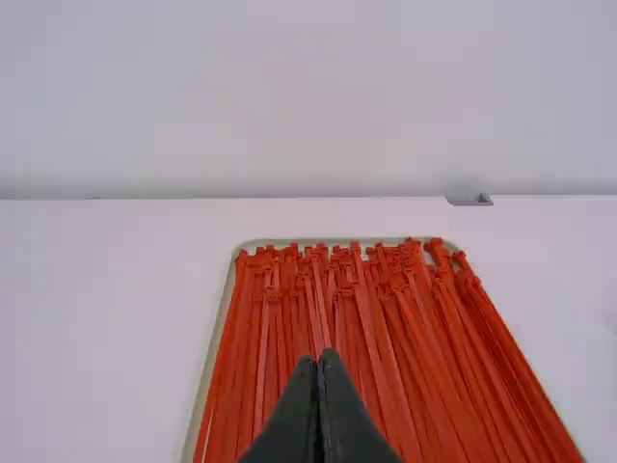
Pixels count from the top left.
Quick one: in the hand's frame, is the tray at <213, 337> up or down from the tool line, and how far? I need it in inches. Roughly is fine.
down: 6

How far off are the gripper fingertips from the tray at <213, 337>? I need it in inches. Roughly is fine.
10

